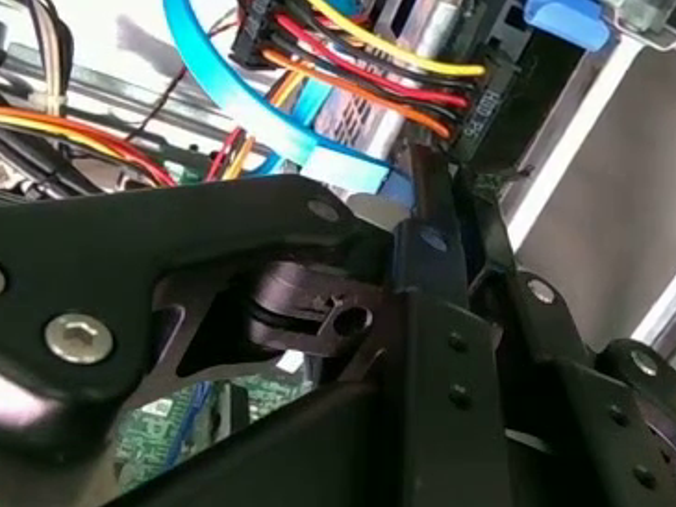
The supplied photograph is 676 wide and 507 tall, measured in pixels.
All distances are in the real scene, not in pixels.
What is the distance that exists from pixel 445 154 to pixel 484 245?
0.03 m

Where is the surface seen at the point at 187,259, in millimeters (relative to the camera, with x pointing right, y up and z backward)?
(-18, -1, -89)

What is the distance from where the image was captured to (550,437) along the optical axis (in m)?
0.09

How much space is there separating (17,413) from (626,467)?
0.06m

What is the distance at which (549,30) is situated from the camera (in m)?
0.14

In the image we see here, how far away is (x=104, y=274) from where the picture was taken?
0.08 m

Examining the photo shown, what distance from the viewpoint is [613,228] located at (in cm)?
23.6

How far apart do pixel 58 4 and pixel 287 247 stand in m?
0.23

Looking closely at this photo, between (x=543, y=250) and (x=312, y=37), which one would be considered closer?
(x=312, y=37)

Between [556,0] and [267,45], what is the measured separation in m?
0.06

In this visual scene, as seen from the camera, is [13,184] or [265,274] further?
[13,184]

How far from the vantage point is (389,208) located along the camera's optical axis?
5.30 inches

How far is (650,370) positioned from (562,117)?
0.230 ft

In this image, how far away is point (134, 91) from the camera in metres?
0.31

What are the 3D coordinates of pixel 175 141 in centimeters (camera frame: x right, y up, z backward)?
(-6.9, 4.8, -31.5)

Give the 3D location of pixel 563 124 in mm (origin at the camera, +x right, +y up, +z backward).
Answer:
(52, 29, -164)

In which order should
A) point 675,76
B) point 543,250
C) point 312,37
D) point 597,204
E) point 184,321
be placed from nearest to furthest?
1. point 184,321
2. point 312,37
3. point 675,76
4. point 597,204
5. point 543,250

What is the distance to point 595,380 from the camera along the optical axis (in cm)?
9.7

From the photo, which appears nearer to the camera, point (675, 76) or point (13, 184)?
point (675, 76)

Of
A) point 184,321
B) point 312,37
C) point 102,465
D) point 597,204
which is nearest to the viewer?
point 102,465

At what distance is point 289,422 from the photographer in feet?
0.26

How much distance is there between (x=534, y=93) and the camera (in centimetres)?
15.7
